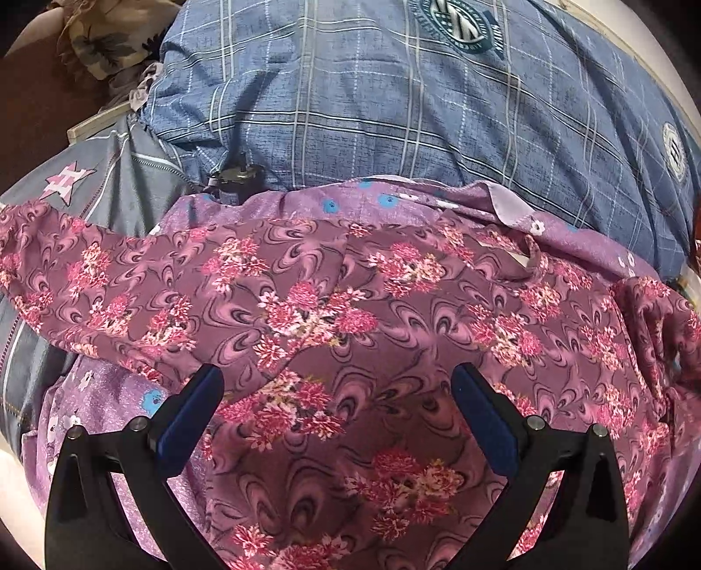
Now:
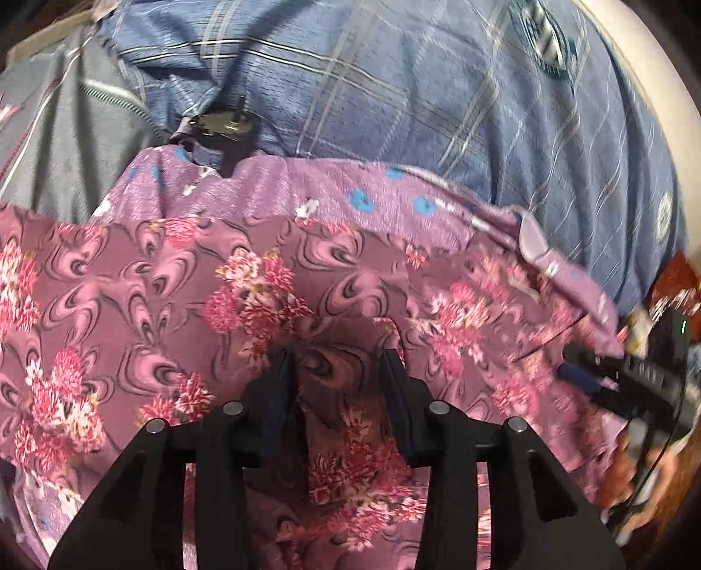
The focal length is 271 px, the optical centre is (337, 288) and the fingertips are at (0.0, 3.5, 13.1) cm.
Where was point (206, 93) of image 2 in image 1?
[222, 155]
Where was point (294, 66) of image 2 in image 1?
[274, 124]
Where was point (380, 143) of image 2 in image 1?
[349, 163]
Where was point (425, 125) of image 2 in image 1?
[378, 137]
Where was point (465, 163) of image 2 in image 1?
[423, 158]
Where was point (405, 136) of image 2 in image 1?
[366, 152]
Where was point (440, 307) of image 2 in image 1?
[379, 262]
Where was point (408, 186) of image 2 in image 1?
[375, 189]
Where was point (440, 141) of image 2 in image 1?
[395, 146]
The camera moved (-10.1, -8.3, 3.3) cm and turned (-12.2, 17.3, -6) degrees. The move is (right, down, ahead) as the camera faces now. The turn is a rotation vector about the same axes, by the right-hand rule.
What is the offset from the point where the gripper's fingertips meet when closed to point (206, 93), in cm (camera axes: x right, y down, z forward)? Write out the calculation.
In image 1: (222, 155)
Lens distortion: large, but it has little effect on this depth
Without the rotation = (222, 155) rotated by (12.2, -17.3, 6) degrees = (100, 9)
Shift in x = 100 - 206 = -106 px
Pixels from centre = 100 - 337 = -237 px
Depth = (focal length * move right - pixels from centre * move ahead) / shift = (271 * (-10.1) - (-237) * 3.3) / (-106) = (-2737.1 - (-782.1)) / (-106) = -1955 / (-106) = 18.4 cm
Right of the camera ~ -12.3 cm
Down from the camera ~ -18.4 cm
Offset = (right, down, depth) - fingertips = (-12.3, -18.4, 18.4) - (0.0, 3.5, 13.1) = (-12.3, -21.9, 5.3) cm
Would the fingertips close on that exact spot? no
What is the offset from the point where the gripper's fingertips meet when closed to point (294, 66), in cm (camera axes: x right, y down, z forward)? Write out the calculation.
In image 1: (274, 124)
Lens distortion: large, but it has little effect on this depth
Without the rotation = (274, 124) rotated by (12.2, -17.3, 6) degrees = (183, -13)
Shift in x = 183 - 294 = -111 px
Pixels from centre = 183 - 337 = -154 px
Depth = (focal length * move right - pixels from centre * move ahead) / shift = (271 * (-10.1) - (-154) * 3.3) / (-111) = (-2737.1 - (-508.2)) / (-111) = -2228.9 / (-111) = 20.1 cm
Right of the camera ~ -4.3 cm
Down from the camera ~ -22.1 cm
Offset = (right, down, depth) - fingertips = (-4.3, -22.1, 20.1) - (0.0, 3.5, 13.1) = (-4.3, -25.6, 7.0) cm
Would the fingertips close on that exact spot? no
